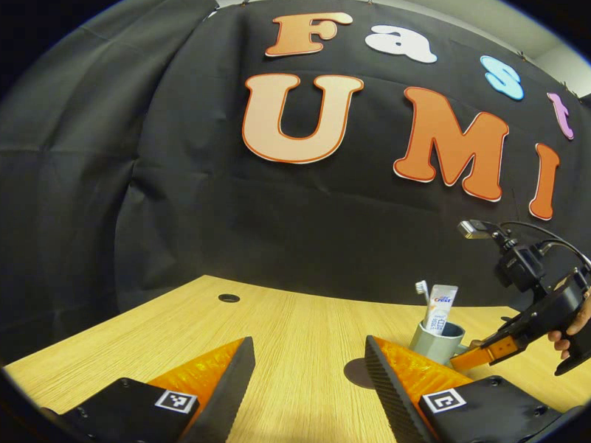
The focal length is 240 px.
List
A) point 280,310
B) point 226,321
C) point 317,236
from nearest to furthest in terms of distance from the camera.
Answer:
1. point 226,321
2. point 280,310
3. point 317,236

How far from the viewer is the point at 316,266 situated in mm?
676

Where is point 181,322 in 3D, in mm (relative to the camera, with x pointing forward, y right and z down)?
(398, -237, 225)

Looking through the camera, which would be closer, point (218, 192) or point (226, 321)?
point (226, 321)

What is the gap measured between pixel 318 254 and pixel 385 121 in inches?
19.16

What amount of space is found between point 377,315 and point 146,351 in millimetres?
550

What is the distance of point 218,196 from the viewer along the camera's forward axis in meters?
0.693

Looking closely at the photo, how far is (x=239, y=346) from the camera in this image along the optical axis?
0.123 metres

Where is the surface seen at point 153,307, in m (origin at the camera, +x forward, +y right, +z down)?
(0.434, -0.326, 0.210)

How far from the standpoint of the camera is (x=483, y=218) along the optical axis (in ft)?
1.878

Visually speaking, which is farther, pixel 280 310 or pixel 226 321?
pixel 280 310

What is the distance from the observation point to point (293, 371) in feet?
0.982

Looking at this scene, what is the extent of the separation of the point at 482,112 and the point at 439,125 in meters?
0.213

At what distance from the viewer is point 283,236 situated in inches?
26.73

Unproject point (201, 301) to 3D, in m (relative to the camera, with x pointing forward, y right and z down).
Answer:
(0.526, -0.237, 0.220)

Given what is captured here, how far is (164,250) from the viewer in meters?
0.634

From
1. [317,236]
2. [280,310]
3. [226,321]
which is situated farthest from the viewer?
[317,236]

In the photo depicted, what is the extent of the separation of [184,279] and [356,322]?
0.545 meters

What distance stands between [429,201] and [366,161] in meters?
0.227

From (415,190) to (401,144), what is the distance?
0.157 m

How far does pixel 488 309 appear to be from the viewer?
0.584 meters

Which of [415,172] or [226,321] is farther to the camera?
[415,172]

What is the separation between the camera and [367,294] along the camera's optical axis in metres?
0.662
